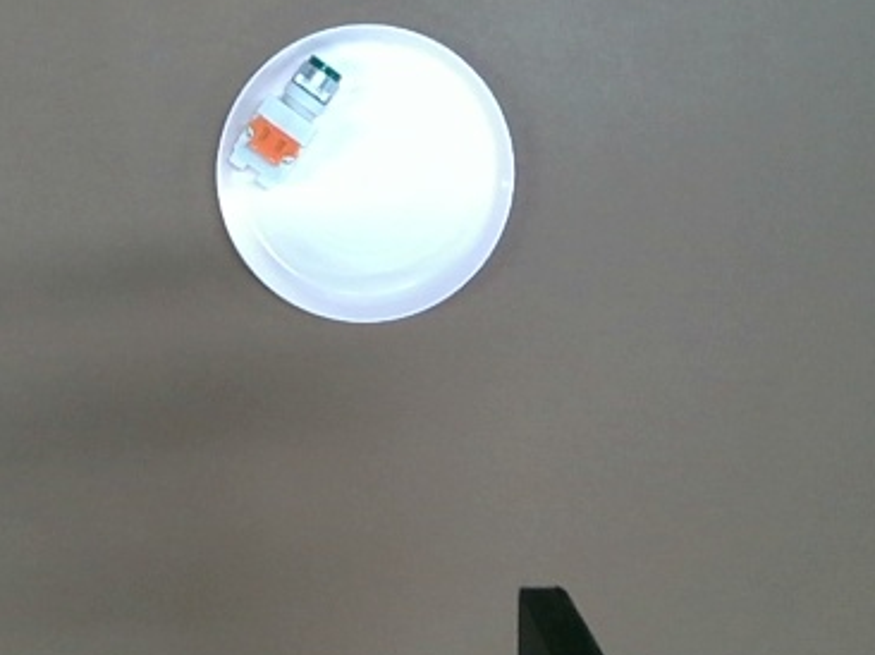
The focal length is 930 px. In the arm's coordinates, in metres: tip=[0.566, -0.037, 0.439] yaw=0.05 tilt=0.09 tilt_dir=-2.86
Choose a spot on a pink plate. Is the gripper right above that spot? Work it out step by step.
Pink plate: at (421, 223)
Where the gripper would land: (343, 269)
Gap right in the image ≈ 0.051 m
Gap up in the image ≈ 0.030 m
Image right, in the arm's axes = (cos(yaw), sin(yaw)) = (cos(0.05), sin(0.05)) = (0.999, 0.050)
Image up, in the arm's axes = (-sin(yaw), cos(yaw)) = (-0.050, 0.999)
Move = gap right * image right + gap up * image up = 0.051 * (0.999, 0.050) + 0.030 * (-0.050, 0.999) = (0.049, 0.033) m
Goal = tip + move = (0.566, -0.037) + (0.049, 0.033) = (0.615, -0.004) m
Distance to move = sqrt(0.049^2 + 0.033^2) = 0.059 m
Lined up (within 0.02 m)? 0.059 >= 0.02, so no
